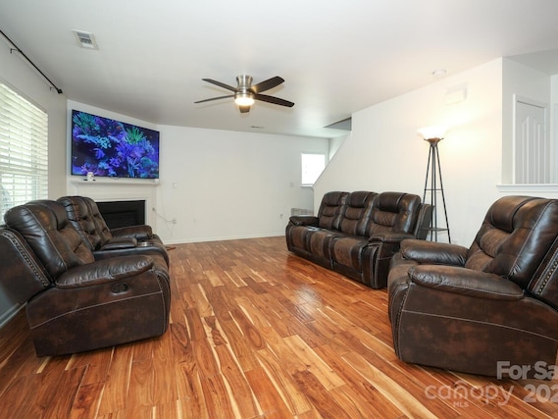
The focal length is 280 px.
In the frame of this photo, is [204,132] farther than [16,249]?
Yes

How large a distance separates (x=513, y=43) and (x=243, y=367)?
344 cm

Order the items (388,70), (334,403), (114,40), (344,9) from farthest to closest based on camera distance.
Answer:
(388,70), (114,40), (344,9), (334,403)

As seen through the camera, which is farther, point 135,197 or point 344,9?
point 135,197

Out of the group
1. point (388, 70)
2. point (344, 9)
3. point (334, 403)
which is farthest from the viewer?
point (388, 70)

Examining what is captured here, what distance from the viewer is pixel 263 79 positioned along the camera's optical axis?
3311 mm

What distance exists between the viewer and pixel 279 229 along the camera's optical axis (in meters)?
6.83

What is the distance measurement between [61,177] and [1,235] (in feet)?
8.85

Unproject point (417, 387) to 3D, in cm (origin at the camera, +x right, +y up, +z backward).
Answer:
(76, -97, -153)

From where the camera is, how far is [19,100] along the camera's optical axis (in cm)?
274

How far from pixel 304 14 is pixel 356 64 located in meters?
1.04

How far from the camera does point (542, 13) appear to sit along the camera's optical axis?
2.04 metres

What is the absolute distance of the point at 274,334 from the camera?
2.12 metres

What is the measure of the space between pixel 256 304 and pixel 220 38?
2372mm

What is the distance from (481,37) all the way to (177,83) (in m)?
3.14

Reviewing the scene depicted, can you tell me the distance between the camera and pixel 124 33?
7.79 feet

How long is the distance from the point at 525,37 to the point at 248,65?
2.48 meters

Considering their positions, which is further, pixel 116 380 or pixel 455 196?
pixel 455 196

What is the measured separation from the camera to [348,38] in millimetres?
2408

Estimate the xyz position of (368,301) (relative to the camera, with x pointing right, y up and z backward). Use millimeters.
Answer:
(858, -883, -2702)

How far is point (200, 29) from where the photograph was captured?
7.55 ft

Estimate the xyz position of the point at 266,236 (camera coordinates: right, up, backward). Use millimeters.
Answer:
(-286, -636, -6577)

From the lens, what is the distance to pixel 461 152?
10.5 ft
